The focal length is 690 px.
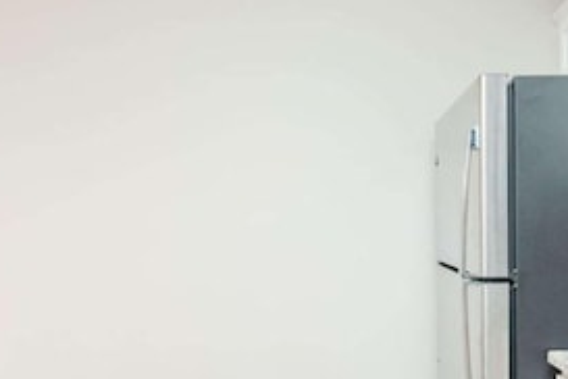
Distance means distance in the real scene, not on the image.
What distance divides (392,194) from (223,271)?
0.82 m

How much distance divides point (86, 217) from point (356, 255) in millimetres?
1213

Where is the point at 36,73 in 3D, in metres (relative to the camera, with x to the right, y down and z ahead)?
(-1.09, -0.50, 3.20)

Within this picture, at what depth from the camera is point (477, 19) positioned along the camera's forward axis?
9.91ft

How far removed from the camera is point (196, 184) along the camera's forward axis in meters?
3.10

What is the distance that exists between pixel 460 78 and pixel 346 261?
942mm

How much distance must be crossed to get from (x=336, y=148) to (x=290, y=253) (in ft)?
1.64

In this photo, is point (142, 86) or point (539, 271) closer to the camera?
point (539, 271)

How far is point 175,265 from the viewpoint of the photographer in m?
3.09

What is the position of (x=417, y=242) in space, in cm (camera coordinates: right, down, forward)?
(59, 24, 297)

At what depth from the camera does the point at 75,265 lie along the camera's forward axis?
3135 millimetres

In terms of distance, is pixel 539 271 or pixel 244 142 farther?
pixel 244 142

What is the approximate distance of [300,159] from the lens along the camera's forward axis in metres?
3.05

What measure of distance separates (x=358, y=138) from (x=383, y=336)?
2.87 ft

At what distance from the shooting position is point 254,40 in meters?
3.12

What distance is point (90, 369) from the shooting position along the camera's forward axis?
3097mm

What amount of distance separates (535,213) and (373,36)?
4.58 ft

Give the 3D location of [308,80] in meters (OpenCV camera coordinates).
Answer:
(0.12, -0.47, 3.07)

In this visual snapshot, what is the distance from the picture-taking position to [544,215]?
75.4 inches

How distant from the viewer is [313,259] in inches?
119
